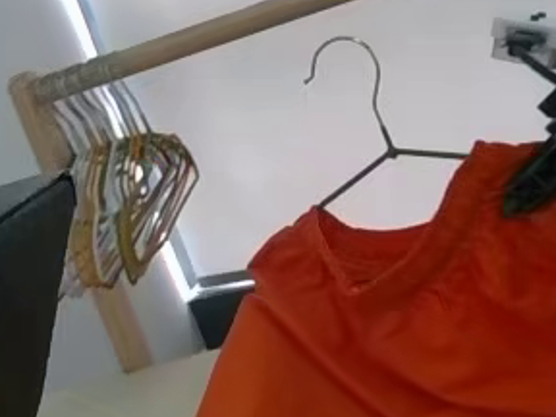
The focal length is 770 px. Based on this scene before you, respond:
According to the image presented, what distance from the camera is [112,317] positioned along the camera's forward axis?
86.0 cm

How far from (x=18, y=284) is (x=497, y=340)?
453mm

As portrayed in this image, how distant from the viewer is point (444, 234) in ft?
1.649

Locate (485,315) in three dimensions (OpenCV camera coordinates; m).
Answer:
(0.133, 0.068, 0.501)

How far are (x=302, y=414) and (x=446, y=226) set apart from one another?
0.497 ft

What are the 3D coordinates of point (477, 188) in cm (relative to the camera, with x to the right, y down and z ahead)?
(12.7, -1.4, 49.1)

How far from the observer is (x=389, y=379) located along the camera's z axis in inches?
19.78

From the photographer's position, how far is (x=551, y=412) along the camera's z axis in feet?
1.505

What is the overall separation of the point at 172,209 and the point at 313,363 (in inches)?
15.10

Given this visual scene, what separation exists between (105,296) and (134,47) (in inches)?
10.83

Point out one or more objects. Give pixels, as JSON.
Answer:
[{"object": "thin wire hanger", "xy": [390, 149]}]

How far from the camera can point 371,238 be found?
539mm

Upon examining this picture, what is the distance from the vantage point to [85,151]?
83.6 centimetres

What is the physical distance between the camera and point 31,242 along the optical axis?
87 millimetres

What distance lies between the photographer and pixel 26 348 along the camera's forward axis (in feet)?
0.276
